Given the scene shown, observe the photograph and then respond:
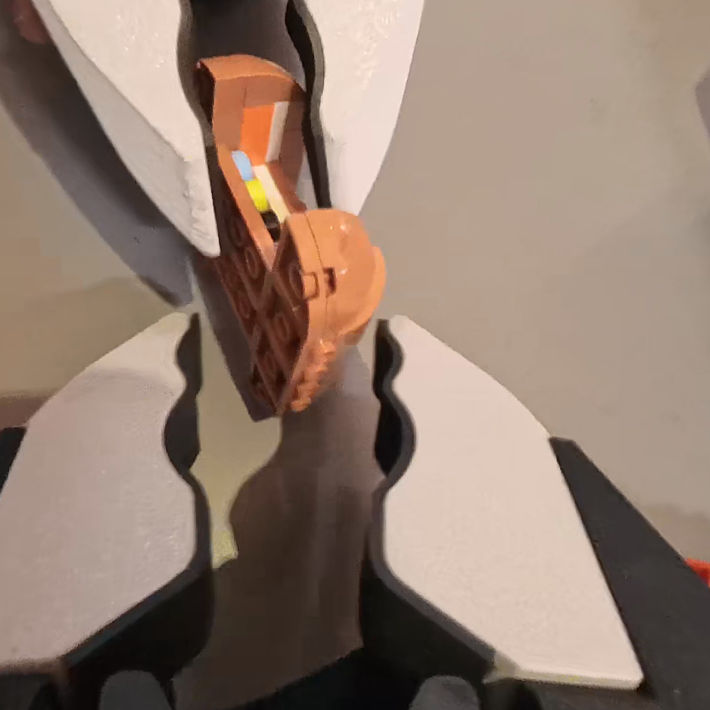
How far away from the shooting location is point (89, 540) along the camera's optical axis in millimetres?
72

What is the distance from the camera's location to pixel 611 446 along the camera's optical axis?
183 millimetres

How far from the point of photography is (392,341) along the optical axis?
11.9cm

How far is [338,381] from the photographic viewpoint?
166 mm

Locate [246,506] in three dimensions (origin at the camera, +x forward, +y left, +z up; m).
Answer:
(0.149, 0.028, -0.038)

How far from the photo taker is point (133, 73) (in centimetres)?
10.5

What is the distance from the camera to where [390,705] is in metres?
0.14

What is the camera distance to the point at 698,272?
0.696 ft

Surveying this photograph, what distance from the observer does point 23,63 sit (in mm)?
170

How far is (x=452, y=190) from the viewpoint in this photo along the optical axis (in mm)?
197
